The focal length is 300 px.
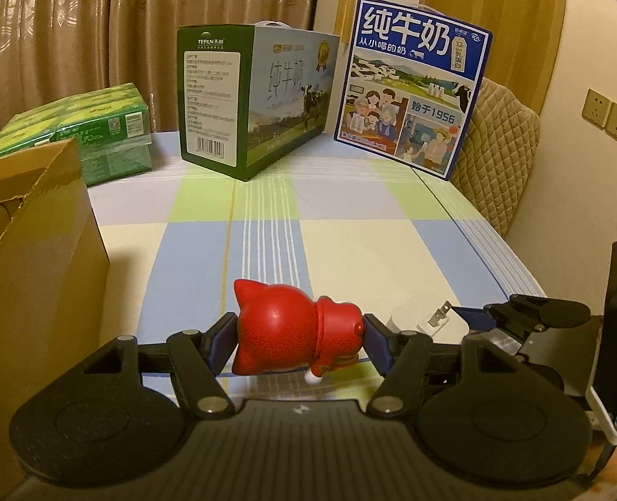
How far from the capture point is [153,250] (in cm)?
26.5

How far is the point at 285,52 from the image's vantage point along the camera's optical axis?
0.322 metres

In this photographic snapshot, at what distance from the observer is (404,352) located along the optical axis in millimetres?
88

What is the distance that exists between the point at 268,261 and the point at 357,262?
0.088 meters

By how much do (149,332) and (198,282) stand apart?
6.4 centimetres

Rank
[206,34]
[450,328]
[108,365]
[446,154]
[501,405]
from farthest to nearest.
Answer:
[446,154] → [206,34] → [450,328] → [108,365] → [501,405]

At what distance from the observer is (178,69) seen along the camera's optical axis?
316 mm

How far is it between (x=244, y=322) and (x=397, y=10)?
19.54 inches

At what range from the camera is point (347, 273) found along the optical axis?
0.927 ft

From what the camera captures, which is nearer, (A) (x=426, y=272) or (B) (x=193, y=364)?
(B) (x=193, y=364)

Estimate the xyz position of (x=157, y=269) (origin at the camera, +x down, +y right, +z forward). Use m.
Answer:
(0.018, -0.138, 0.249)

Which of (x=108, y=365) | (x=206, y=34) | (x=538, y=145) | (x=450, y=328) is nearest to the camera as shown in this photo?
(x=108, y=365)

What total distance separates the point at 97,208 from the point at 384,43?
0.488m

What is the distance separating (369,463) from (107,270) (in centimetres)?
27.1

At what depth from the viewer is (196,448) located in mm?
45

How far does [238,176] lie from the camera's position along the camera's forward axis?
378 millimetres

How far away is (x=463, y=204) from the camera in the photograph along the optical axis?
43.2 cm

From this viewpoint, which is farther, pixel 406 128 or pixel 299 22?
pixel 299 22

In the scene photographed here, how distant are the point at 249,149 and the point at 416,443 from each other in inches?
14.25

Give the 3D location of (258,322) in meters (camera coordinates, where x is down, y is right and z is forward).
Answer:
(0.032, -0.022, 0.129)

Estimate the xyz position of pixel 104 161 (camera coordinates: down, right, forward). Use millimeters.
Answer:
(-117, -271, 317)

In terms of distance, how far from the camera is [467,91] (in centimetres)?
37.9

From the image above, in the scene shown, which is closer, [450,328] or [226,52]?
[450,328]
